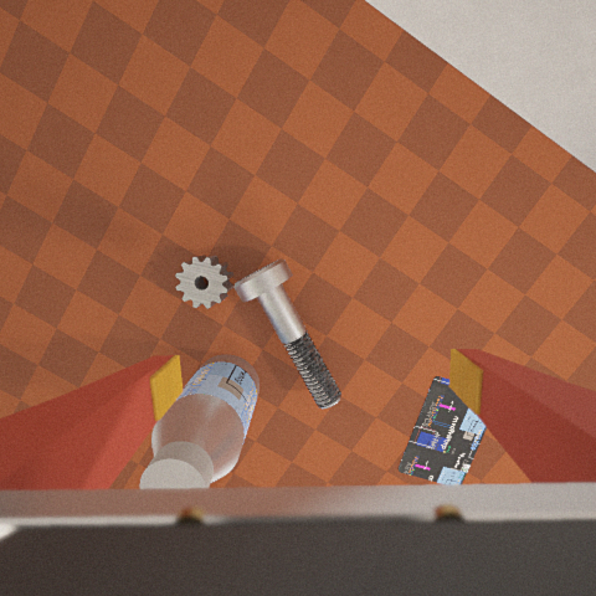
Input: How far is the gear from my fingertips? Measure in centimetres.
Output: 13.8 cm
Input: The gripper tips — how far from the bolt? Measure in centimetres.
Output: 9.9 cm
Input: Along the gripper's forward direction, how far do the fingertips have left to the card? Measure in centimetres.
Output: 12.6 cm
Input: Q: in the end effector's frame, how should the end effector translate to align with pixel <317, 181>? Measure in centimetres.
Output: 0.3 cm right / 8.3 cm up
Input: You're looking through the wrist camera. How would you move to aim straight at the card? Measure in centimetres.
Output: 10.2 cm right / 10.9 cm down
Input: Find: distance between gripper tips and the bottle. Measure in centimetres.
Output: 8.5 cm
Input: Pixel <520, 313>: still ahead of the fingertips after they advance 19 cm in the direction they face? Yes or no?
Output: no
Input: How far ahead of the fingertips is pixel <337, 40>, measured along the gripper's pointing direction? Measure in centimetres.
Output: 12.5 cm
